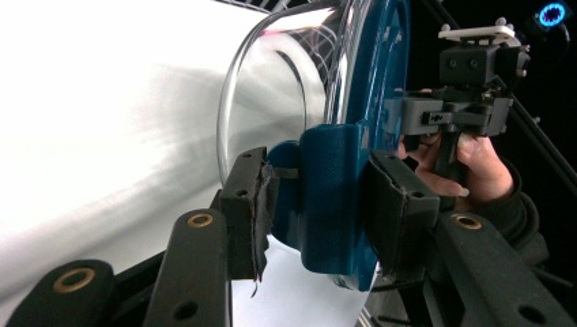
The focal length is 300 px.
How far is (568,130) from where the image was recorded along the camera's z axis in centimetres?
90.8

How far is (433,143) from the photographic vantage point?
0.279m

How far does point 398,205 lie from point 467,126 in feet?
0.588

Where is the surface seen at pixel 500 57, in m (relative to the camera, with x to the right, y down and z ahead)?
(0.173, -0.087, 0.240)

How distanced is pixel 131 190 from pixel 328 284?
316 mm

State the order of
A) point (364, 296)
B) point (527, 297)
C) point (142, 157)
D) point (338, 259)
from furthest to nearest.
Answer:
point (364, 296), point (142, 157), point (338, 259), point (527, 297)

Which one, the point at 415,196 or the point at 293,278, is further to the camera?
the point at 293,278

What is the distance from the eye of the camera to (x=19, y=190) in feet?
0.787

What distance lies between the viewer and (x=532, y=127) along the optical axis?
92.9 centimetres

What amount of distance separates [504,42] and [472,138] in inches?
3.39

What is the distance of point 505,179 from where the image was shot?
0.272 m

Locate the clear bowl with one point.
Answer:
(286,87)

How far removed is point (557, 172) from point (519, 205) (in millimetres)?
898

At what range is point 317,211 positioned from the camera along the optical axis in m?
0.096

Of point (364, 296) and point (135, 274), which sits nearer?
point (135, 274)

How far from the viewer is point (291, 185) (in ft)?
0.341

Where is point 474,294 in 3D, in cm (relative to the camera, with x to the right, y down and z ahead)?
(3.2, 2.2, 5.0)

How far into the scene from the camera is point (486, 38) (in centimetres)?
25.0
